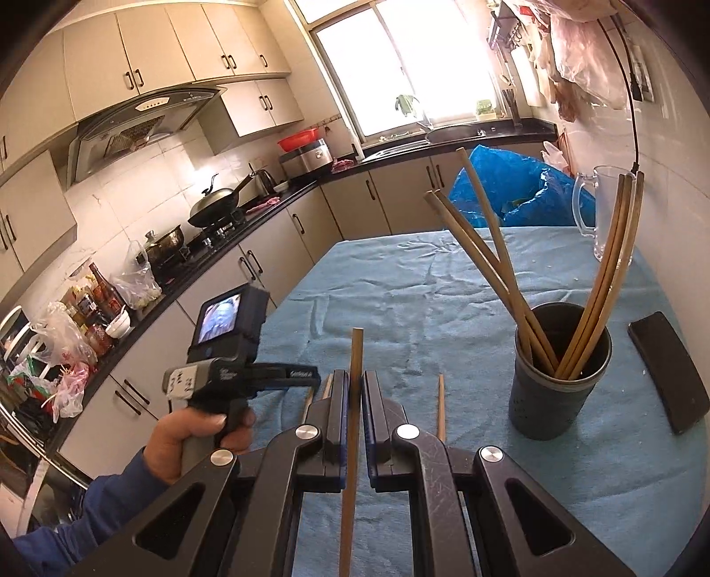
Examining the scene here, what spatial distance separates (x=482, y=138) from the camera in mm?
1063

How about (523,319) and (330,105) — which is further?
(330,105)

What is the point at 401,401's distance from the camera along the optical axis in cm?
28.4

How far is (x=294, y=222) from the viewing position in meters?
1.447

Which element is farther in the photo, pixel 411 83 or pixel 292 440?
pixel 411 83

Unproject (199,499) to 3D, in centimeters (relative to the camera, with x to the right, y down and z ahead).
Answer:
(-4.1, 5.3, 5.3)

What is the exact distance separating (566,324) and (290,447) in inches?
8.87

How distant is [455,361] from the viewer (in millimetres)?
297

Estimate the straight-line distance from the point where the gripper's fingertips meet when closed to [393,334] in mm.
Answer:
249

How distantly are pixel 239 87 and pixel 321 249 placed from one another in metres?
1.304

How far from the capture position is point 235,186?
168.6cm

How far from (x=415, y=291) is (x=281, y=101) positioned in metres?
2.030

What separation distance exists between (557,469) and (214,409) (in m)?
0.302

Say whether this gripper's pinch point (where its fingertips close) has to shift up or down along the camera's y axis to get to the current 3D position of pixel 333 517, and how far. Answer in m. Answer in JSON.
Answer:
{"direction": "down", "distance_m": 0.160}

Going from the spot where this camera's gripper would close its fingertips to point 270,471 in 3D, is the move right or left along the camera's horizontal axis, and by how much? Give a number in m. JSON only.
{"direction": "left", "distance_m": 0.022}

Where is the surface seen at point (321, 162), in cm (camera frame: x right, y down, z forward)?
(-18.0, -91.2, 153.6)

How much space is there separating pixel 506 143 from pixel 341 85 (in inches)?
54.85

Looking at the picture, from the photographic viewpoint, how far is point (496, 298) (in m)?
0.346

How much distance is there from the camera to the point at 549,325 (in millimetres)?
184

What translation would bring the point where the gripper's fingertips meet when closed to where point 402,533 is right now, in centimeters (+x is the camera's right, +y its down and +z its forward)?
(4.3, 15.5, 3.9)

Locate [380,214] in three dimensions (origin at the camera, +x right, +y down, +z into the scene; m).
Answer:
(0.189, -0.571, 1.606)

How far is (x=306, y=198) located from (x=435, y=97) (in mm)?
1209

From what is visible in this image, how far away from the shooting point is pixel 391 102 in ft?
5.264

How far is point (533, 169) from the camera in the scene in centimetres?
56.9

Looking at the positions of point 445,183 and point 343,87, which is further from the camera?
point 343,87

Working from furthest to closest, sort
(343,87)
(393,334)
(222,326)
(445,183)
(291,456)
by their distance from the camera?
(343,87) > (445,183) > (393,334) > (222,326) > (291,456)

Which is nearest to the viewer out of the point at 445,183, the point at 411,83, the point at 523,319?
the point at 523,319
